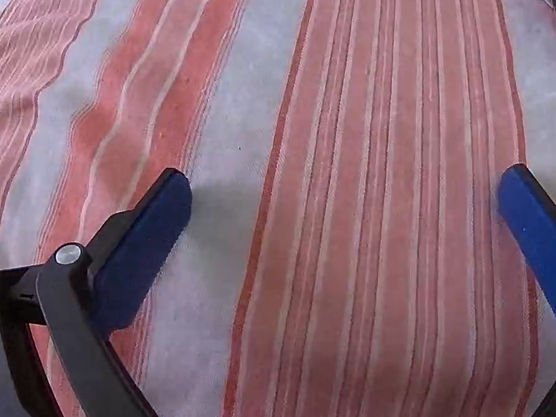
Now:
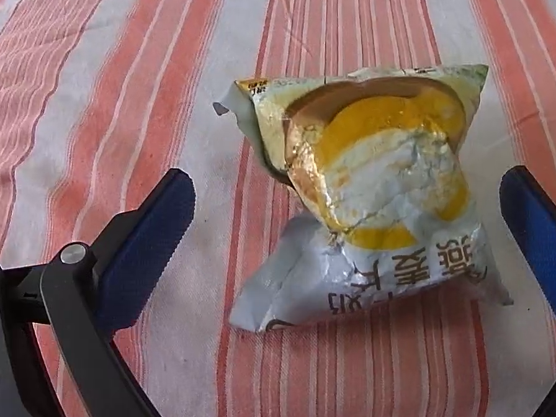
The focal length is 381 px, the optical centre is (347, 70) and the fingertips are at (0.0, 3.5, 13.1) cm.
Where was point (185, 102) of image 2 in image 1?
[230, 27]
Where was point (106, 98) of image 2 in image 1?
[145, 23]
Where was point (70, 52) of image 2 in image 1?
out of view
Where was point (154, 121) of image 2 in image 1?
[194, 45]
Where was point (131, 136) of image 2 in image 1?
[168, 59]
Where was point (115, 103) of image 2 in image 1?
[154, 27]
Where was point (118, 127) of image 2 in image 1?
[155, 51]
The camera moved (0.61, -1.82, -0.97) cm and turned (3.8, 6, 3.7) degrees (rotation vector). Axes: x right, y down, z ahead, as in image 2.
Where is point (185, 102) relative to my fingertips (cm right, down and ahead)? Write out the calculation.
In image 1: (230, 27)
Lens distortion: too large to triangulate
Depth by eye ≈ 15.4 cm
Right of the camera ≈ -7.0 cm
Down from the camera ≈ 1.4 cm
Offset = (right, down, depth) - fingertips = (-7.0, 1.4, 15.4) - (0.0, 3.5, 13.1) = (-7.0, -2.1, 2.3) cm
Would closing now pinch that exact spot? no
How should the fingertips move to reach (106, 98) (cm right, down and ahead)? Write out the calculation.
In image 1: (145, 23)
Lens distortion: too large to triangulate
Depth by eye ≈ 15.2 cm
Right of the camera ≈ -11.3 cm
Down from the camera ≈ 1.3 cm
Offset = (right, down, depth) - fingertips = (-11.3, 1.3, 15.2) - (0.0, 3.5, 13.1) = (-11.3, -2.2, 2.1) cm
Would closing now pinch that exact spot? no
